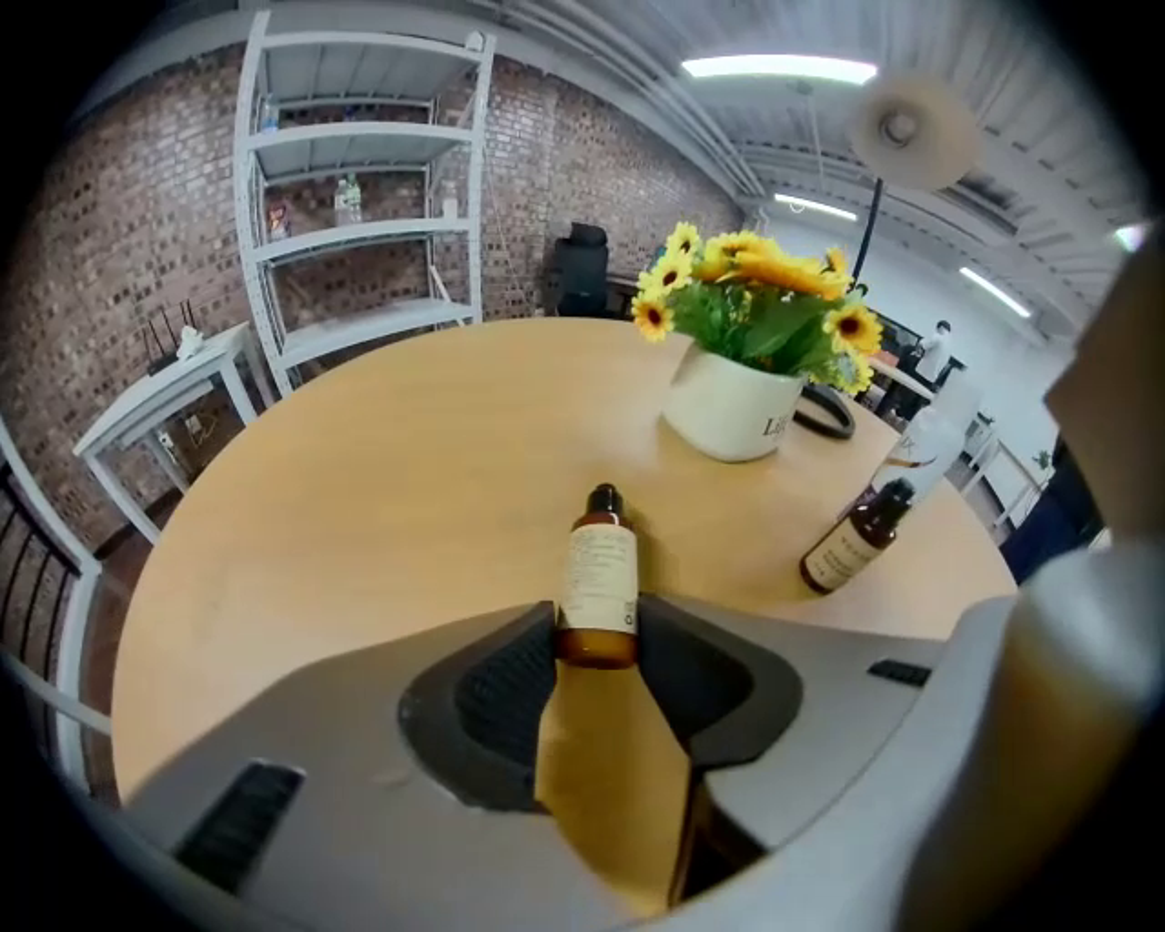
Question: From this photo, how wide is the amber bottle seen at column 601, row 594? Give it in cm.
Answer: 2.7 cm

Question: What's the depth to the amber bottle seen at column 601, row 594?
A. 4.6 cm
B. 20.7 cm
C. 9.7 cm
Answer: C

